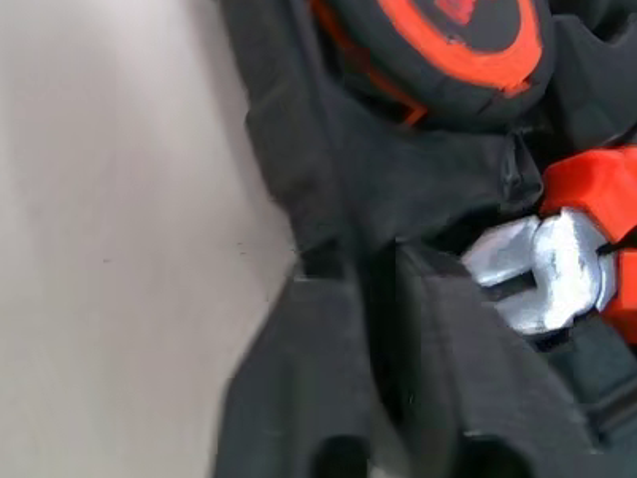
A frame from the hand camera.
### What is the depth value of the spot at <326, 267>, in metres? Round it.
about 0.09 m

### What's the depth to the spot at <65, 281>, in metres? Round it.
about 0.11 m

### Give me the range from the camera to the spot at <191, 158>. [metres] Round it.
about 0.12 m

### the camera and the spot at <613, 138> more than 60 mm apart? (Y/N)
Y

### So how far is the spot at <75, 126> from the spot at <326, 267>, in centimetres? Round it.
about 5 cm

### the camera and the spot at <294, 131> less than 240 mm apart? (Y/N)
Y

